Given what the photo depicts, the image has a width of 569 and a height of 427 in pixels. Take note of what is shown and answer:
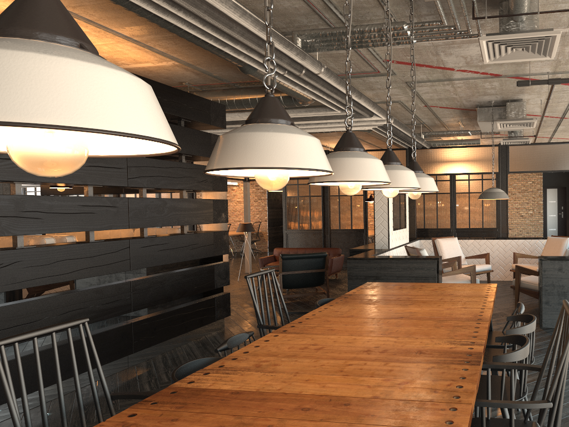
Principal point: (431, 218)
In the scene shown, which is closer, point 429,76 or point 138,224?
point 138,224

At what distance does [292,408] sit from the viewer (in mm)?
1532

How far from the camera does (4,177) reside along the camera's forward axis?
3.22 metres

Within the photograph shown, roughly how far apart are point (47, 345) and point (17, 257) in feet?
2.46

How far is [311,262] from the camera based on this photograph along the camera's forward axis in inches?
278

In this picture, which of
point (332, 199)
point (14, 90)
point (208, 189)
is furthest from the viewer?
point (332, 199)

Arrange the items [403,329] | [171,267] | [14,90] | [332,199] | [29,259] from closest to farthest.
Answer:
[14,90] → [403,329] → [29,259] → [171,267] → [332,199]

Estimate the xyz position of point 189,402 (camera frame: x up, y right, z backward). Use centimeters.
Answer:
(-64, -83, -160)

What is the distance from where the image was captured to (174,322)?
4.81m

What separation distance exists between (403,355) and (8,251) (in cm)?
309

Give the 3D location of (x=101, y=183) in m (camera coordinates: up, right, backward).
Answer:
(0.30, -2.83, -3.98)

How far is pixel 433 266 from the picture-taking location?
18.6 feet

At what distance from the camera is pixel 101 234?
5.49 meters

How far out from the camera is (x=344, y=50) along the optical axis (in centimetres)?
484

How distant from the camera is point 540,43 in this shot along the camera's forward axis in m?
3.64

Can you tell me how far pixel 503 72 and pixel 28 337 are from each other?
520cm

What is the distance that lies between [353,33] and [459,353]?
9.24 ft

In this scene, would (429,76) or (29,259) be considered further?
(429,76)

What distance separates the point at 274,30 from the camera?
341cm

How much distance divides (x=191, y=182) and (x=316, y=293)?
9.17 ft

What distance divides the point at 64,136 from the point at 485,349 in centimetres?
284

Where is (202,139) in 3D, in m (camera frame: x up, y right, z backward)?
(0.89, -2.61, -5.27)

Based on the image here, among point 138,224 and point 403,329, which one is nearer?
point 403,329
